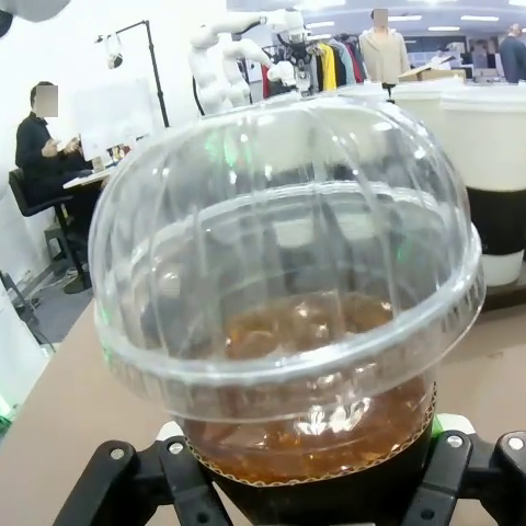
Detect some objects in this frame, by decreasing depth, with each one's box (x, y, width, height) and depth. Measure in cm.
- beige jacket: [359, 28, 51, 56], 352.6 cm
- black chair: [9, 169, 82, 125], 208.7 cm
- white table: [62, 165, 54, 25], 182.1 cm
- whiteboard: [71, 78, 84, 82], 174.1 cm
- white paper cup: [392, 76, 73, 65], 37.2 cm

